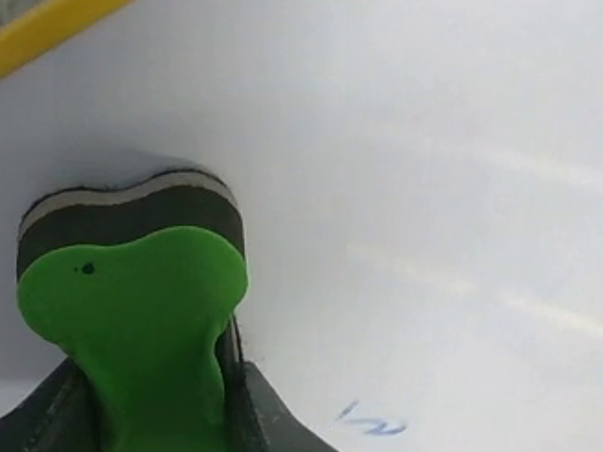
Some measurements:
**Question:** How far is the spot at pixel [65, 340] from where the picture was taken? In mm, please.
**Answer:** It's about 115 millimeters away.

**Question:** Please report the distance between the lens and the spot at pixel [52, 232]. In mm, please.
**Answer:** Estimated at 109 millimeters.

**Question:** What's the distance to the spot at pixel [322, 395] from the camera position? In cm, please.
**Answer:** It's about 16.8 centimeters away.

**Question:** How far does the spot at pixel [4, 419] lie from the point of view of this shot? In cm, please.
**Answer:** It's about 9.8 centimeters away.

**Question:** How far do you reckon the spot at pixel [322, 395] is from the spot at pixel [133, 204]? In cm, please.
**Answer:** It's about 7.7 centimeters.

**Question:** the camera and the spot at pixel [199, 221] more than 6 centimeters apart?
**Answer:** Yes.

